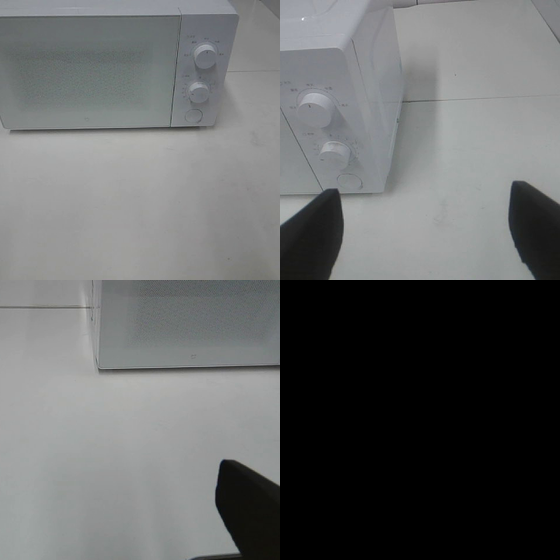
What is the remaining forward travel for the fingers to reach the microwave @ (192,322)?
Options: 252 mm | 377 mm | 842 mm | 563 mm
377 mm
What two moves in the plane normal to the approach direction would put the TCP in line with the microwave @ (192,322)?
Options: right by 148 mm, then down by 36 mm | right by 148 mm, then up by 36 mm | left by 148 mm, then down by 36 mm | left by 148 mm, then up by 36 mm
right by 148 mm, then up by 36 mm
